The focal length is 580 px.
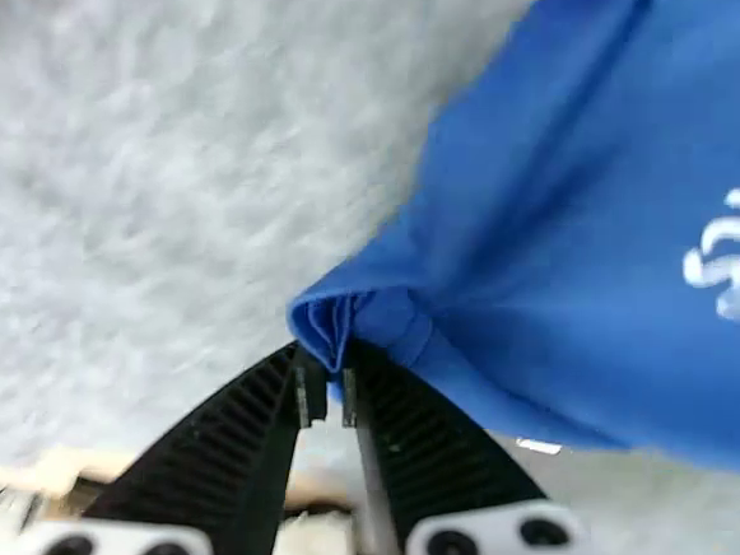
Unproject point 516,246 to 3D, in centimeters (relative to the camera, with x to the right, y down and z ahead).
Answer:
(3.1, -0.7, 12.3)

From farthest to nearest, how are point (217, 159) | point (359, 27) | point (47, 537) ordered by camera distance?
point (217, 159)
point (359, 27)
point (47, 537)

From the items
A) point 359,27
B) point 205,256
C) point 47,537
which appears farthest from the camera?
point 205,256

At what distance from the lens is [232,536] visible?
0.078 metres

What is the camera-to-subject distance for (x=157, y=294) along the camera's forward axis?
0.151m

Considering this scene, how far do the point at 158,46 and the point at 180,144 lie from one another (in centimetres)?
2.0

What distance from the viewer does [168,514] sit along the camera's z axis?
0.264ft

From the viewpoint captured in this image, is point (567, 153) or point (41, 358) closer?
point (567, 153)

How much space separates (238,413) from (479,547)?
0.153ft

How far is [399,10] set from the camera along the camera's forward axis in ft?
0.305

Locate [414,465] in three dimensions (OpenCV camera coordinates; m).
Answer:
(0.007, 0.029, 0.090)

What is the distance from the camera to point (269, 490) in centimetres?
9.7

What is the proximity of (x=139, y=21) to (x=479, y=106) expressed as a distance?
6.0 centimetres

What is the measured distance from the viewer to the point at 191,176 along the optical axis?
4.70 inches

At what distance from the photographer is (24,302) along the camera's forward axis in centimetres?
15.4

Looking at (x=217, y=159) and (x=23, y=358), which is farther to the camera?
(x=23, y=358)

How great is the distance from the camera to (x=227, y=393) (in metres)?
0.104

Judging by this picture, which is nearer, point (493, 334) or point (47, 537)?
point (47, 537)

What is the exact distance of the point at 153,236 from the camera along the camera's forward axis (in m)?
0.134

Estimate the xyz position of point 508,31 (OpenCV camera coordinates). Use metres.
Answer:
(0.023, -0.041, 0.095)

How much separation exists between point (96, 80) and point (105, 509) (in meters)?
0.072

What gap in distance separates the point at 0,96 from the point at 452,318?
102 mm

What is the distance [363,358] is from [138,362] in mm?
91
